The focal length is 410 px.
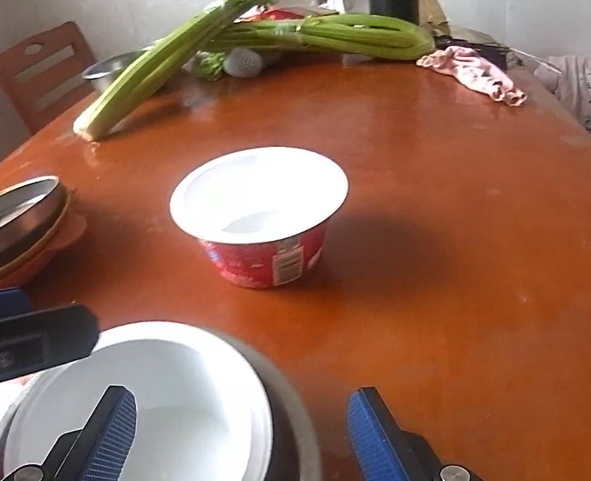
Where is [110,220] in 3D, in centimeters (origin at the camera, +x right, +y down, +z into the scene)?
(-16.3, -2.1, 34.1)

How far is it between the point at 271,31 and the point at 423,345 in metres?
0.56

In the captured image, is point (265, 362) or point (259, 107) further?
point (259, 107)

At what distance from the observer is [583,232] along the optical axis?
0.951ft

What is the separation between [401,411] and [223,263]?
13.4 cm

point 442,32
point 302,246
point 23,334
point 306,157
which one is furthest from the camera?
point 442,32

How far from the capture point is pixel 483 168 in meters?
0.37

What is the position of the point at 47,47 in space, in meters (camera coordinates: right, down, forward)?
(-0.788, -0.670, 1.079)

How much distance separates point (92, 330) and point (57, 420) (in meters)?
0.06

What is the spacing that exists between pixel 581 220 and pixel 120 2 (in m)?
1.40

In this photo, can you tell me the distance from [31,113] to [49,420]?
119.5 cm

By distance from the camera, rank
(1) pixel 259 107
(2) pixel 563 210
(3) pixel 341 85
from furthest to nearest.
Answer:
1. (3) pixel 341 85
2. (1) pixel 259 107
3. (2) pixel 563 210

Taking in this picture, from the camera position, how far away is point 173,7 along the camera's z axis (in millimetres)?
1143

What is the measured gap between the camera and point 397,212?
31.8cm

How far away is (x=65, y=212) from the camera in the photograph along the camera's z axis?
0.956 ft

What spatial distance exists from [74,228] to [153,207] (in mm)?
79

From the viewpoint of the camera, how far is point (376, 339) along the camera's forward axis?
0.23 metres

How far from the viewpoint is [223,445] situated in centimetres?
16.7

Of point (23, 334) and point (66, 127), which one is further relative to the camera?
point (66, 127)

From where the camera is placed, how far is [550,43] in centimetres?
102.8

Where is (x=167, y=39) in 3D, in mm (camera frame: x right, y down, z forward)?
(-176, -299, 532)

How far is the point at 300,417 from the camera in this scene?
5.71 inches

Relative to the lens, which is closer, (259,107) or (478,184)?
(478,184)
